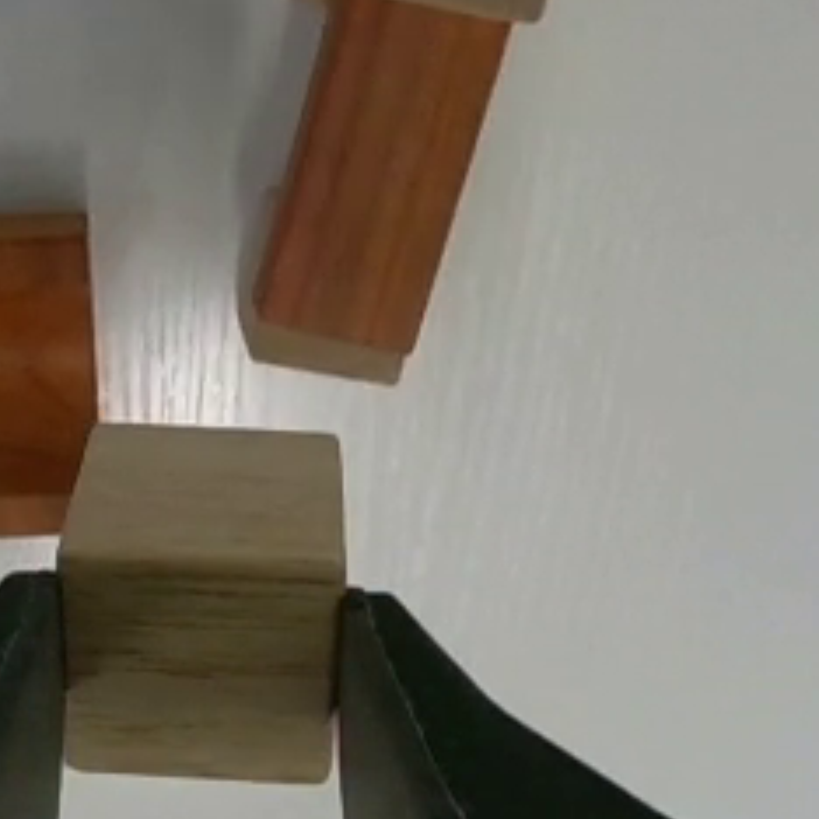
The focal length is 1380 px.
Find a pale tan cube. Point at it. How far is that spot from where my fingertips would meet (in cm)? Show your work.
Where the fingertips would meet: pixel (195, 626), depth ~ 14.9 cm
Pale tan cube: pixel (201, 558), depth ~ 14.0 cm
Forward = object depth - fingertip depth = 14.0 - 14.9 = -0.9 cm
Right of the fingertips ~ 0.1 cm
Down from the fingertips ~ -0.8 cm
Straight-line distance = sqrt(forward**2 + right**2 + down**2) = sqrt((-0.9)**2 + 0.1**2 + (-0.8)**2) = 1.2 cm
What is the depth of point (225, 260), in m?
0.29
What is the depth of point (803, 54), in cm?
28.5
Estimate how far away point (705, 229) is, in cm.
29.5
